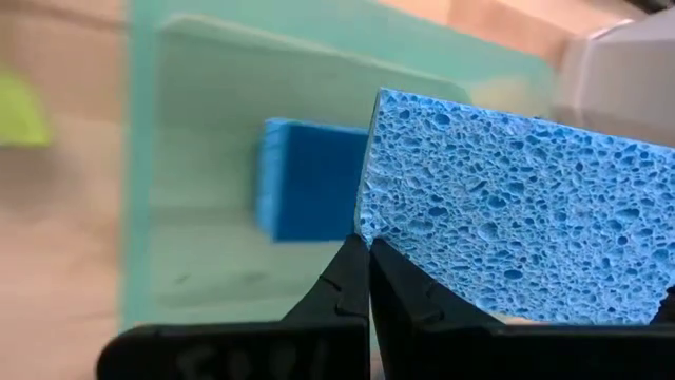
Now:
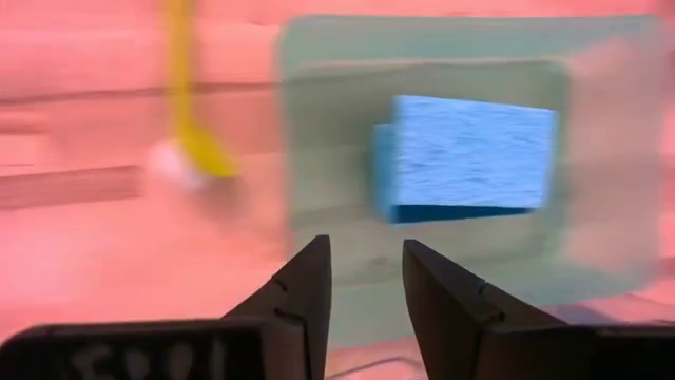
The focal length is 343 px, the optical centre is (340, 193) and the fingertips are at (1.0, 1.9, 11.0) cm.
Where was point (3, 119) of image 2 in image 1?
out of view
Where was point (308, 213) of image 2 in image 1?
[163, 211]
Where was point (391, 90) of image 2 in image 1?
[290, 81]
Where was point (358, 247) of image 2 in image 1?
[229, 258]
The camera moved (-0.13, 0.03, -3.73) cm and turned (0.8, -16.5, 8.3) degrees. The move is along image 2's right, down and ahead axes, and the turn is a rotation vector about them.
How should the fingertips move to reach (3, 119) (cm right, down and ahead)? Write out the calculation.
Match in image 1: out of view, so can't triangulate
Estimated depth ~ 20.9 cm
Right of the camera ~ -20.8 cm
Down from the camera ~ -4.6 cm
Offset = (right, down, depth) - fingertips = (-20.8, -4.6, 20.9) - (1.0, 1.9, 11.0) = (-21.8, -6.5, 9.9) cm
Between the fingers? no
